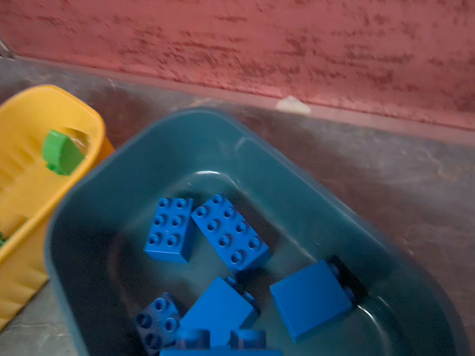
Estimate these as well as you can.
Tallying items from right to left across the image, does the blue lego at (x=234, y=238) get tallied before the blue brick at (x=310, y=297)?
no
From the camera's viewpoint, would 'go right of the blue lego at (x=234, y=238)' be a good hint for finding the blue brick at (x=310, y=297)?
yes
